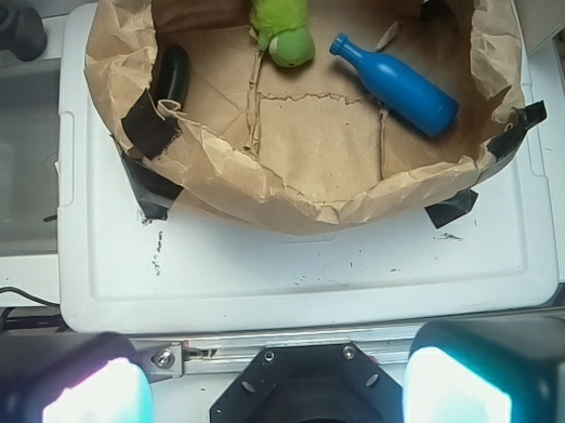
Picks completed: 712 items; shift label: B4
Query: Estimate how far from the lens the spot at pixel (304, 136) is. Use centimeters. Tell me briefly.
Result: I'd say 30.3 cm.
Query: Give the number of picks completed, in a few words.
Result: 712 items
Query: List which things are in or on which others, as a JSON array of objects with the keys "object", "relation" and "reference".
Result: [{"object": "blue bottle", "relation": "in", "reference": "brown paper bag"}, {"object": "fuzzy green toy", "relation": "in", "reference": "brown paper bag"}, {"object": "dark green elongated object", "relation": "in", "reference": "brown paper bag"}, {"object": "brown paper bag", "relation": "on", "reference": "white plastic surface"}]
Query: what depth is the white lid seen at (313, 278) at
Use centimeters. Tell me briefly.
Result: Depth: 28.7 cm.
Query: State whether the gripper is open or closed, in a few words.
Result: The gripper is open.
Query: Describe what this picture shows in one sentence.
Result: A robot gripper's camera looks down at an open brown paper bag with black tape on its rim, resting on a white plastic surface and holding a blue bottle, a fuzzy green toy and a dark green, cucumber-like object.
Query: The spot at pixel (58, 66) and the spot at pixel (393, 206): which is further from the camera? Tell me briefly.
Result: The spot at pixel (58, 66) is deeper.
